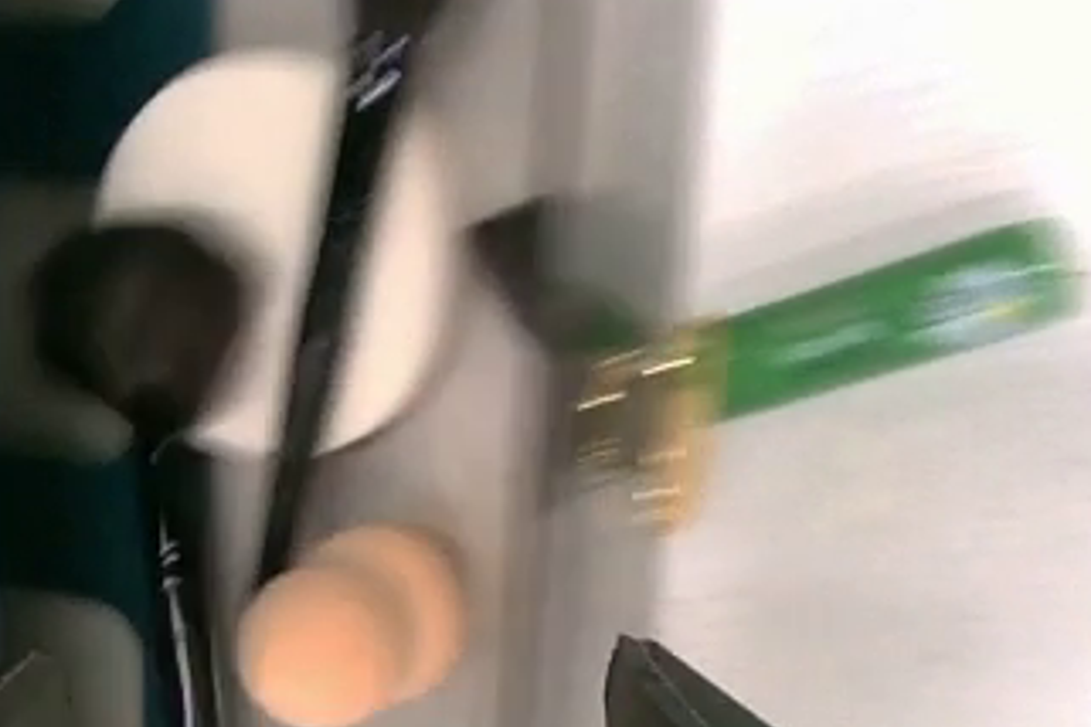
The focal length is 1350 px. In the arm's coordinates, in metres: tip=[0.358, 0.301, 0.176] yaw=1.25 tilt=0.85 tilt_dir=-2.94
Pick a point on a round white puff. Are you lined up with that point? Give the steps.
Round white puff: at (273, 324)
Going straight down, the gripper lands at: (650, 520)
Offset right in the picture ~ -0.090 m
Offset up in the picture ~ 0.034 m
Picture right, in the arm's axes = (cos(yaw), sin(yaw)) = (cos(1.25), sin(1.25)) = (0.315, 0.949)
Picture up, in the arm's axes = (-sin(yaw), cos(yaw)) = (-0.949, 0.315)
Move = offset right * picture right + offset up * picture up = -0.090 * (0.315, 0.949) + 0.034 * (-0.949, 0.315) = (-0.061, -0.075) m
Target = tip + move = (0.358, 0.301) + (-0.061, -0.075) = (0.297, 0.226) m
Distance to move = sqrt((-0.061)**2 + (-0.075)**2) = 0.097 m
Lined up (within 0.02 m)? 0.097 >= 0.02, so no
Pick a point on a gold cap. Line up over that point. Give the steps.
Gold cap: at (674, 429)
Going straight down, the gripper lands at: (650, 520)
Offset right in the picture ~ 0.006 m
Offset up in the picture ~ 0.018 m
Picture right, in the arm's axes = (cos(yaw), sin(yaw)) = (cos(1.25), sin(1.25)) = (0.315, 0.949)
Picture up, in the arm's axes = (-sin(yaw), cos(yaw)) = (-0.949, 0.315)
Move = offset right * picture right + offset up * picture up = 0.006 * (0.315, 0.949) + 0.018 * (-0.949, 0.315) = (-0.015, 0.011) m
Target = tip + move = (0.358, 0.301) + (-0.015, 0.011) = (0.343, 0.312) m
Distance to move = sqrt((-0.015)**2 + 0.011**2) = 0.019 m
Already lined up (within 0.02 m)? 0.019 < 0.02, so yes
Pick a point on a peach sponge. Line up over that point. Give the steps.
Peach sponge: at (355, 626)
Going straight down, the gripper lands at: (650, 520)
Offset right in the picture ~ -0.056 m
Offset up in the picture ~ -0.024 m
Picture right, in the arm's axes = (cos(yaw), sin(yaw)) = (cos(1.25), sin(1.25)) = (0.315, 0.949)
Picture up, in the arm's axes = (-sin(yaw), cos(yaw)) = (-0.949, 0.315)
Move = offset right * picture right + offset up * picture up = -0.056 * (0.315, 0.949) + (-0.024) * (-0.949, 0.315) = (0.005, -0.061) m
Target = tip + move = (0.358, 0.301) + (0.005, -0.061) = (0.363, 0.240) m
Distance to move = sqrt(0.005**2 + (-0.061)**2) = 0.061 m
Already lined up (within 0.02 m)? 0.061 >= 0.02, so no
